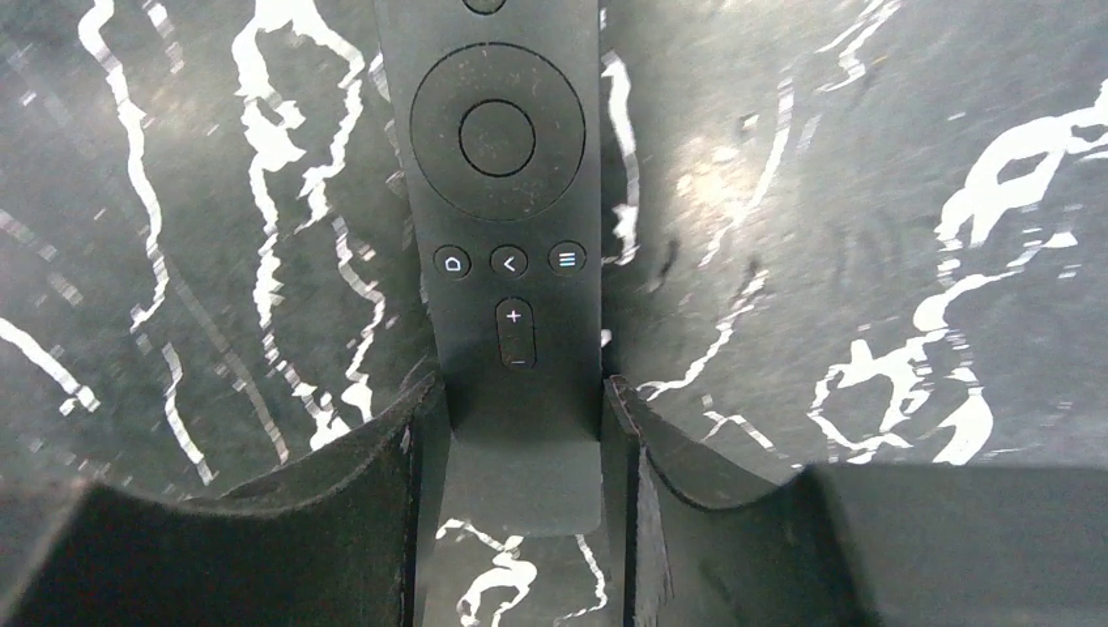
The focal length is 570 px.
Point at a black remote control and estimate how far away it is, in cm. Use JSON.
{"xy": [490, 59], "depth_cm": 9.7}
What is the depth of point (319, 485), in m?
0.07
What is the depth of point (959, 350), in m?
0.14
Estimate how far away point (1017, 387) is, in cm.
14.9
